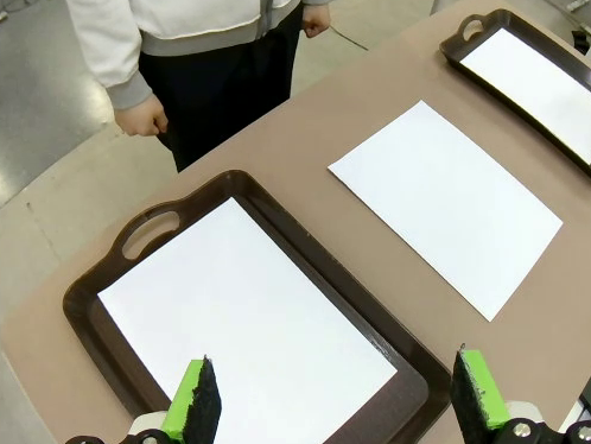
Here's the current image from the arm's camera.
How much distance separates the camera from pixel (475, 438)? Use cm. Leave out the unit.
10.1
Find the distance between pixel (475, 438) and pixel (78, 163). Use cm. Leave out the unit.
184.5
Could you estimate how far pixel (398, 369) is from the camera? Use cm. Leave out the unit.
45.6
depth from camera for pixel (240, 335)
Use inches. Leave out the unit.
18.5
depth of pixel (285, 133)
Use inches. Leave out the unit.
24.1
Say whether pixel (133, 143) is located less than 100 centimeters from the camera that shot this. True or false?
false
